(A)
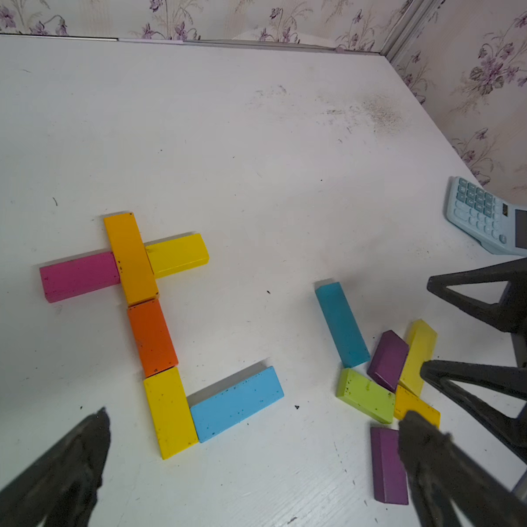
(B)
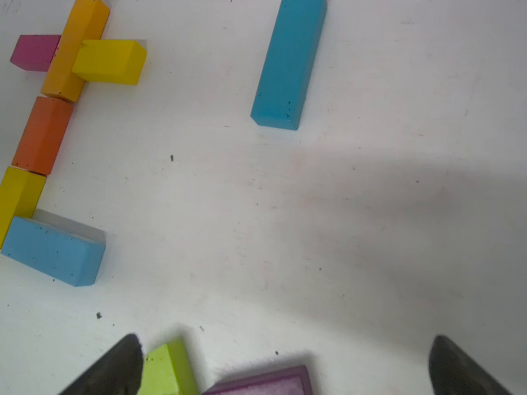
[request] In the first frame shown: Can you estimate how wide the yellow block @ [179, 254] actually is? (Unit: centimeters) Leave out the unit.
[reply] 3.4
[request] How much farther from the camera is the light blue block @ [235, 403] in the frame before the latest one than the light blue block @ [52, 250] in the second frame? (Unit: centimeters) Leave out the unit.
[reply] 5.3
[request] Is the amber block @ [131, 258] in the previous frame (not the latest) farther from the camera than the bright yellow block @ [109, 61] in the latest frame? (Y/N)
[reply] Y
